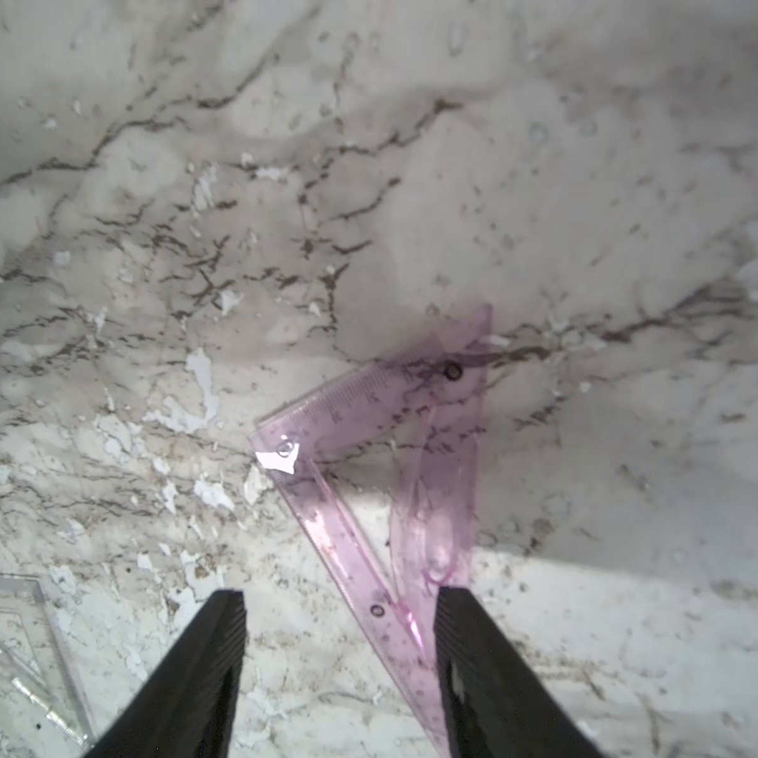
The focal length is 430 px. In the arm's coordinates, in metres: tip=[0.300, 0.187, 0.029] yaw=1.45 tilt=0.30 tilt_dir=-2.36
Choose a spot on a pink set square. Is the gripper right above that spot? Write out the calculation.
Pink set square: pixel (396, 472)
Where the gripper would land: (352, 546)
Error right in the picture ~ 0.011 m
Error up in the picture ~ 0.023 m
Picture right, in the arm's axes = (cos(yaw), sin(yaw)) = (cos(1.45), sin(1.45)) = (0.121, 0.993)
Picture up, in the arm's axes = (-sin(yaw), cos(yaw)) = (-0.993, 0.121)
Move = error right * picture right + error up * picture up = 0.011 * (0.121, 0.993) + 0.023 * (-0.993, 0.121) = (-0.022, 0.014) m
Target = tip + move = (0.300, 0.187) + (-0.022, 0.014) = (0.278, 0.201) m
Distance to move = sqrt((-0.022)**2 + 0.014**2) = 0.026 m
Lined up (within 0.02 m)? 0.026 >= 0.02, so no
